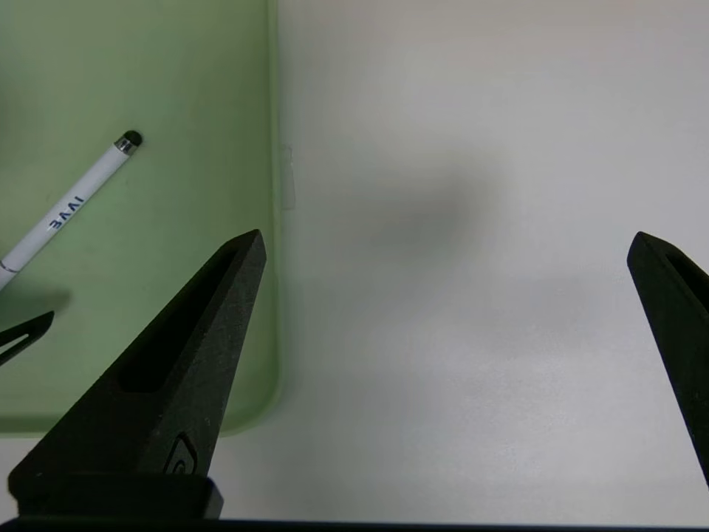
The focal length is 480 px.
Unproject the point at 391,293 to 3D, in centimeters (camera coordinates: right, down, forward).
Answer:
(1.9, 1.4, 24.0)

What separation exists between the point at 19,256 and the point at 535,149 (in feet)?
0.861

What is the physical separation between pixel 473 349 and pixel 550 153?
0.105 metres

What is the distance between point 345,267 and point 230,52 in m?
0.123

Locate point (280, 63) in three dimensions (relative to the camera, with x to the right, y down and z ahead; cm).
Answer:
(-3.7, -10.2, 24.6)

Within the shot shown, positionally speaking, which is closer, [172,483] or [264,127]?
[172,483]

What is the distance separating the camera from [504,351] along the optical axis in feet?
0.765

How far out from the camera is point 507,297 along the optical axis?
233mm

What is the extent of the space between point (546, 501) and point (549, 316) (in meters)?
0.094

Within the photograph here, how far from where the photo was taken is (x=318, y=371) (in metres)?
0.246

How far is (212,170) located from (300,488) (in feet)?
0.550

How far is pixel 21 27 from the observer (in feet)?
0.855

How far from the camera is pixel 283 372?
248mm

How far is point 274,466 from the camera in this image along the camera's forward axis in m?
0.249

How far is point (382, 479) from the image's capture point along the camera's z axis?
24.2 centimetres

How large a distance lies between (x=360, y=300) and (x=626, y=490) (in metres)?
0.165

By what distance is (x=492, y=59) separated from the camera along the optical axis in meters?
0.232

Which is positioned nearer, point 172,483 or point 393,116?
point 172,483

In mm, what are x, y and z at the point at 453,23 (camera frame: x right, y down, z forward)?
(50, -121, 235)

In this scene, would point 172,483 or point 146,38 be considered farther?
point 146,38

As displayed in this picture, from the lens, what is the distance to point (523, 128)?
0.231m
